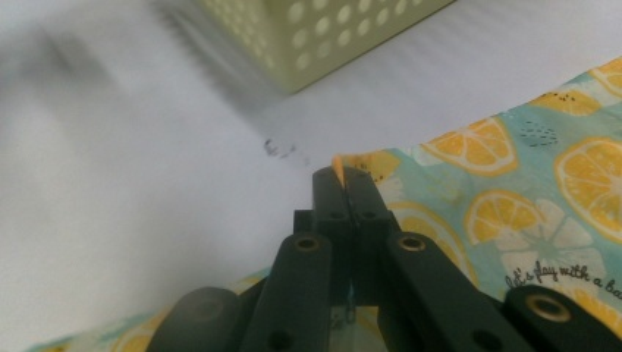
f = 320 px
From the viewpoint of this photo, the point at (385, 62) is 206 millimeters away.
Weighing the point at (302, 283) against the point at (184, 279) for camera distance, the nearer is the point at (302, 283).
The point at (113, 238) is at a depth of 164 millimeters.
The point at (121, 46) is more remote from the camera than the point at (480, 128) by 91 millimeters.
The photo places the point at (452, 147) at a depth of 161 millimeters.
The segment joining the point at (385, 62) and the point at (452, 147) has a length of 78 millimeters.
